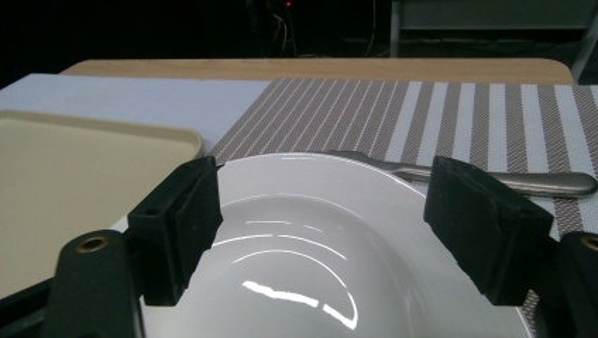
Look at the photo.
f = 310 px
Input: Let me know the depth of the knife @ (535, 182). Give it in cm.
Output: 18.6 cm from the camera.
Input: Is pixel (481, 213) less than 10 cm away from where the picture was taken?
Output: yes
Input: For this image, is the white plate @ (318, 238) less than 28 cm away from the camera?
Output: yes
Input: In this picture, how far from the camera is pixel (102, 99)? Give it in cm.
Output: About 40.7 cm.
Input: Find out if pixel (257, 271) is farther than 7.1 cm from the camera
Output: yes
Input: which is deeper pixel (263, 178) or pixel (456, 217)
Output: Looks like pixel (263, 178).
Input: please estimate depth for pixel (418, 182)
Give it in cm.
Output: It's roughly 20.8 cm from the lens.
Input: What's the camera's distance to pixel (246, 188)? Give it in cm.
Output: Its depth is about 19.1 cm.
